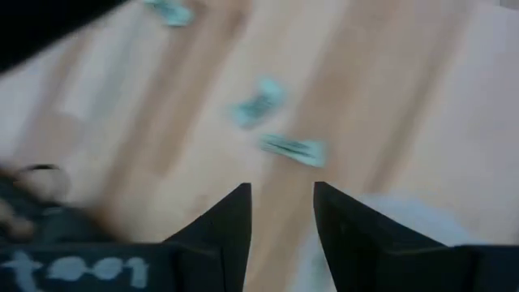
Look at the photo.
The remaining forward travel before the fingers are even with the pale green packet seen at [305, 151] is 14.3 cm.
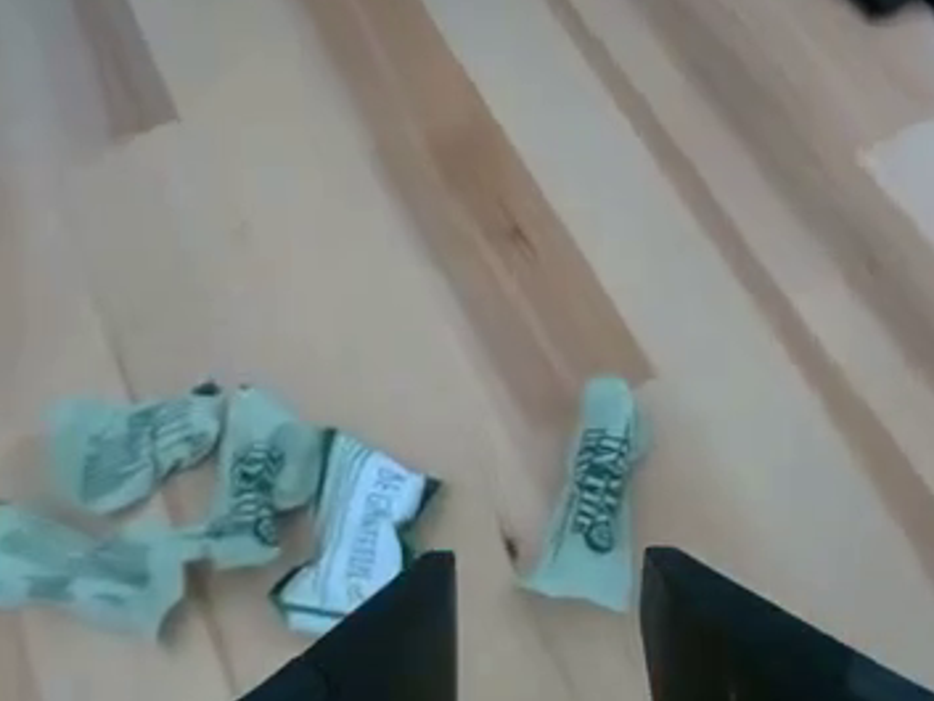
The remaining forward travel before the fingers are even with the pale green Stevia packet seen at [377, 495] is 9.8 cm.
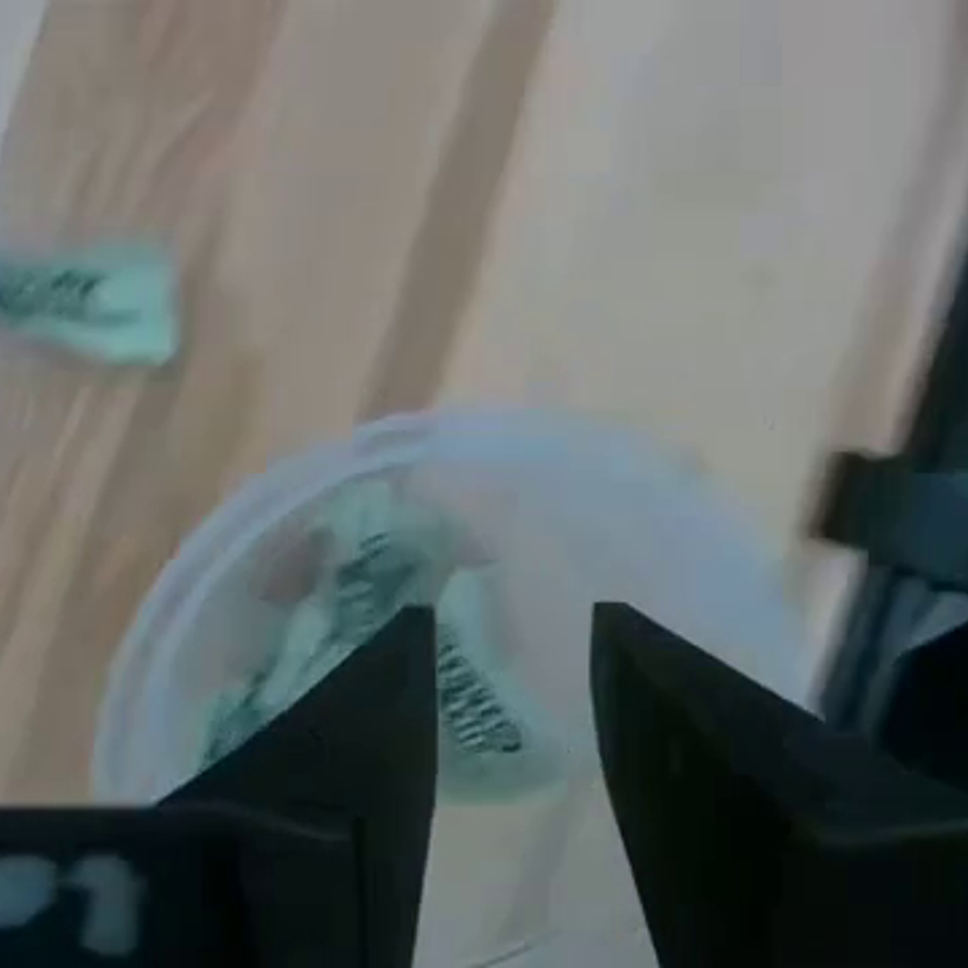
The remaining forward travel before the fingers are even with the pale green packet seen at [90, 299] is 9.4 cm.
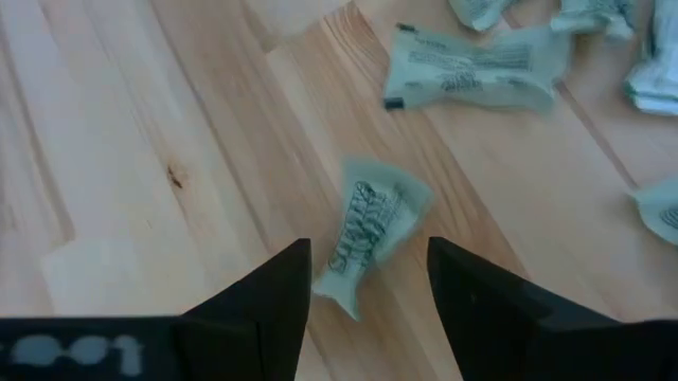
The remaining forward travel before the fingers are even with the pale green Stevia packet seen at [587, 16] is 3.2 cm.
